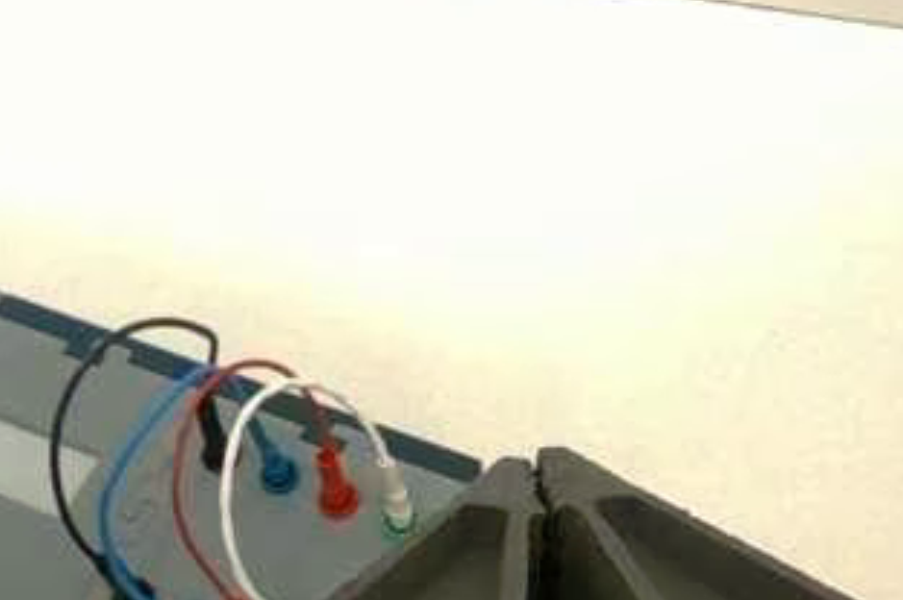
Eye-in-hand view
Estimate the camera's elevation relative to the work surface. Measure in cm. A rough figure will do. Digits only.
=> 45
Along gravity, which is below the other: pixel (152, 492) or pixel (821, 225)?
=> pixel (821, 225)
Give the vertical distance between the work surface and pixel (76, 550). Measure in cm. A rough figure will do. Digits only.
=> 9
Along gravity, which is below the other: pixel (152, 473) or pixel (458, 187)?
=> pixel (458, 187)
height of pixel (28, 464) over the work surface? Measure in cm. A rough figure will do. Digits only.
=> 9
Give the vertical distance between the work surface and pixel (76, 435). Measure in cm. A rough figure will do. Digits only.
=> 9
